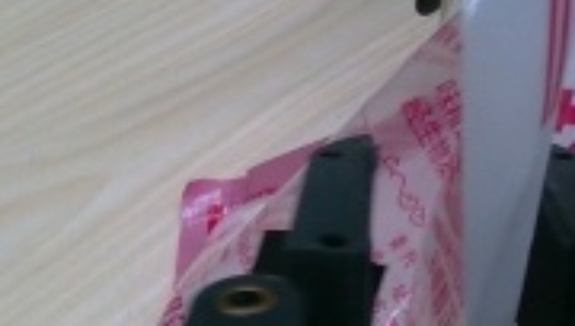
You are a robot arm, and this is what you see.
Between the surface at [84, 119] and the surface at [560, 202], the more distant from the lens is the surface at [84, 119].
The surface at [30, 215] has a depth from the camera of 23.6 cm.
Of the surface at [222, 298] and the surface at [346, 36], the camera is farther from the surface at [346, 36].
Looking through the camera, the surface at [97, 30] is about 29.9 cm away.
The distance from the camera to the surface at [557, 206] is 8.4 cm.
